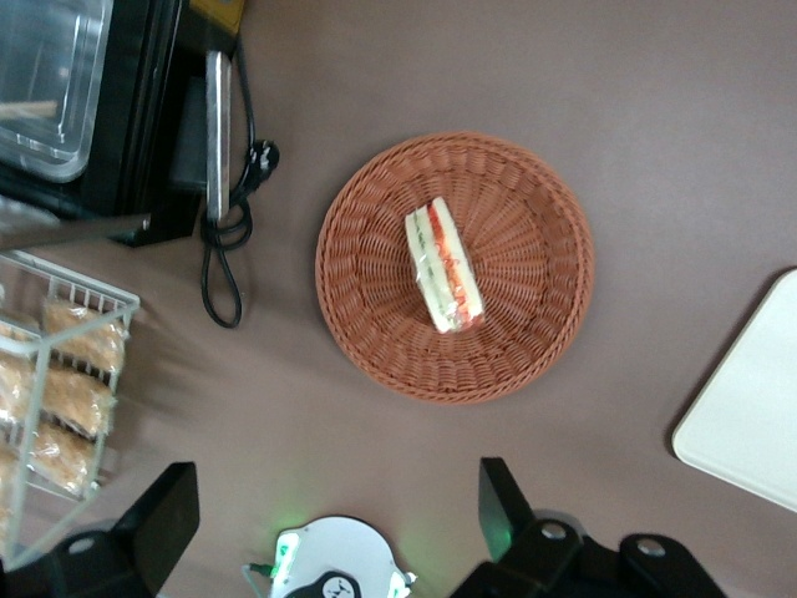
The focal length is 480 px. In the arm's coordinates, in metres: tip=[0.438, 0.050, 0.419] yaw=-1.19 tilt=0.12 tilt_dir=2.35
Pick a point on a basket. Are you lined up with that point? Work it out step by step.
Basket: at (536, 262)
Spot straight below the gripper: (423, 289)
Gap right in the image ≈ 0.122 m
Gap up in the image ≈ 0.016 m
Image right, in the arm's axes = (cos(yaw), sin(yaw)) = (cos(-1.19), sin(-1.19)) = (0.372, -0.928)
Image up, in the arm's axes = (-sin(yaw), cos(yaw)) = (0.928, 0.372)
Move = gap right * image right + gap up * image up = 0.122 * (0.372, -0.928) + 0.016 * (0.928, 0.372) = (0.060, -0.107) m
Target = tip + move = (0.438, 0.050) + (0.060, -0.107) = (0.498, -0.057) m
Distance to move = sqrt(0.060^2 + (-0.107)^2) = 0.123 m
Lined up (within 0.02 m)? 0.123 >= 0.02, so no
